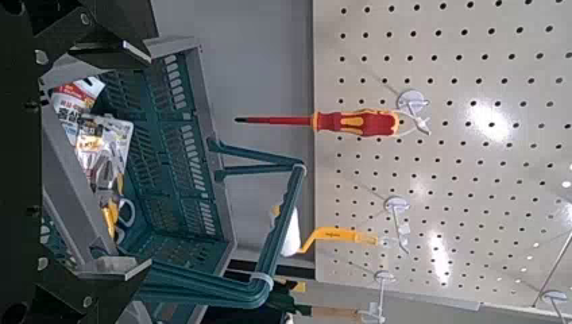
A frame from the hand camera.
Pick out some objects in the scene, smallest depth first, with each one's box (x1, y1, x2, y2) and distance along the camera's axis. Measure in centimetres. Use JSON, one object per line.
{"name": "white red package", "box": [51, 77, 105, 146], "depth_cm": 31.7}
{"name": "red yellow screwdriver", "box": [235, 109, 399, 136], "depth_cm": 34.9}
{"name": "yellow handled tool", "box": [101, 198, 119, 238], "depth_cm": 36.4}
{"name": "teal plastic shopping basket", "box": [97, 47, 306, 323], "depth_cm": 40.1}
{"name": "metal pegboard hook", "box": [397, 90, 430, 135], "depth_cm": 40.1}
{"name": "yellow handled tool", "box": [298, 227, 379, 254], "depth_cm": 43.9}
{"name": "white pegboard", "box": [314, 0, 572, 306], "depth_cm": 45.8}
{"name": "metal pegboard hook", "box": [384, 196, 410, 255], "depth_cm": 48.3}
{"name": "metal pegboard hook", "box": [541, 290, 568, 324], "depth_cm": 50.9}

